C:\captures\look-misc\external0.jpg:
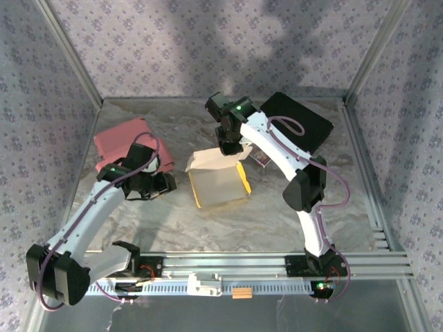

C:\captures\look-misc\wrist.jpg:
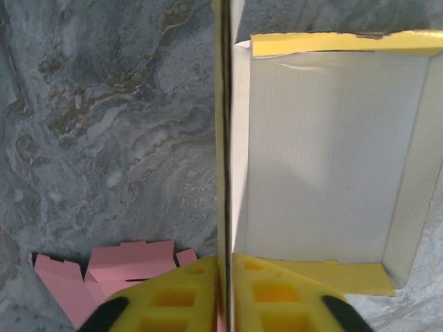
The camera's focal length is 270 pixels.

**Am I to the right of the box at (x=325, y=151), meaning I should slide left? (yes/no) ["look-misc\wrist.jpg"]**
No.

